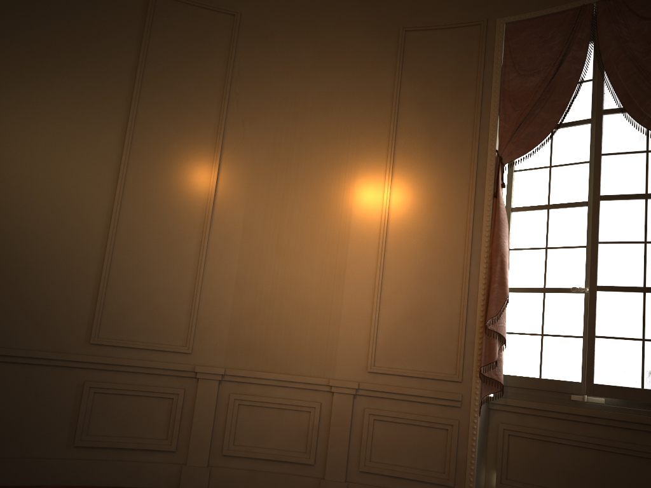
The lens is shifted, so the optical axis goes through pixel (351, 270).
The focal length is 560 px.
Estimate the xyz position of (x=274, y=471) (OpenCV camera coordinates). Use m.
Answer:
(-0.57, 1.49, 4.16)

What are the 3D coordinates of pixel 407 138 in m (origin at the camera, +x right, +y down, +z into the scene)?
(0.44, -1.04, 4.46)

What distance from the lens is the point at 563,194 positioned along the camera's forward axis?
410cm

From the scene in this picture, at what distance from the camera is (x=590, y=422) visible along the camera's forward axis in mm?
3685

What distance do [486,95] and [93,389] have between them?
361cm

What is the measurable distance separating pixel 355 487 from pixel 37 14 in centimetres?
409

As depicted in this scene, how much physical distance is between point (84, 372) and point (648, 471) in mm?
3787

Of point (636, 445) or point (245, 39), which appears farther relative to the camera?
point (245, 39)

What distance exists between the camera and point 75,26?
4.19 metres

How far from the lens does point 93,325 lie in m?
4.03

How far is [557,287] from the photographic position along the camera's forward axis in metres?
4.00

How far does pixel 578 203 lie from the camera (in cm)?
401

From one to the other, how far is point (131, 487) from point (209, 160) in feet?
8.16

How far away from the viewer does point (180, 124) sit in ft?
14.5

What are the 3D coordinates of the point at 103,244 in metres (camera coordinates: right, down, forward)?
(-1.82, -0.18, 4.14)

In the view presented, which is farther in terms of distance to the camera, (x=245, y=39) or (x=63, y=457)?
(x=245, y=39)

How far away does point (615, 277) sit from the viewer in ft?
12.1

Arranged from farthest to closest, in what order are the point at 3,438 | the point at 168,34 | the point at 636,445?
1. the point at 168,34
2. the point at 3,438
3. the point at 636,445

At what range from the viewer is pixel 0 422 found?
3.75m

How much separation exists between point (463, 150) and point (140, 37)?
266cm

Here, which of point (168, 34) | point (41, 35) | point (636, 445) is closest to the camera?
point (636, 445)

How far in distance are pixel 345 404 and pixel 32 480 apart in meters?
2.16
